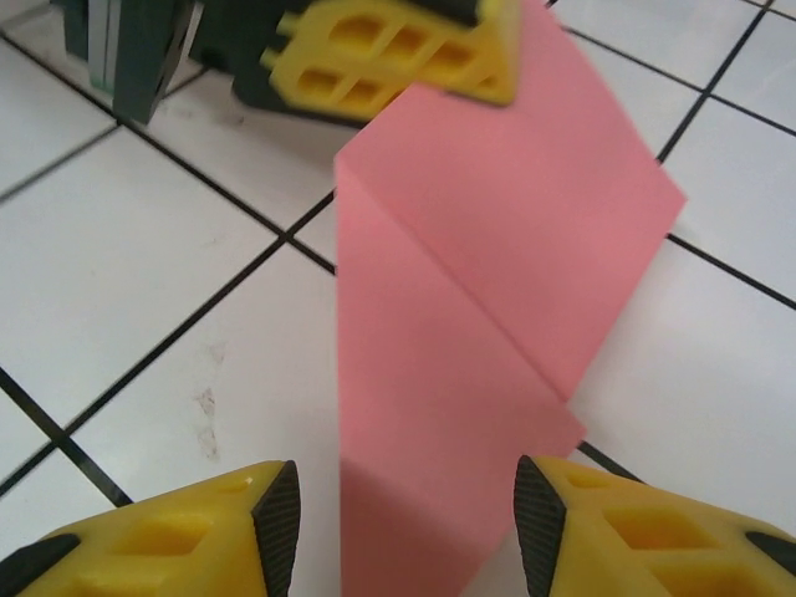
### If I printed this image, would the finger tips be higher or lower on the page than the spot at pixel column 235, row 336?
lower

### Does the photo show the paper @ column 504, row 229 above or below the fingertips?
above

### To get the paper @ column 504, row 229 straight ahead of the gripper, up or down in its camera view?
up

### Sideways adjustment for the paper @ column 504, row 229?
2.6 cm to the right

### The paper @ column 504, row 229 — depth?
13.0 cm

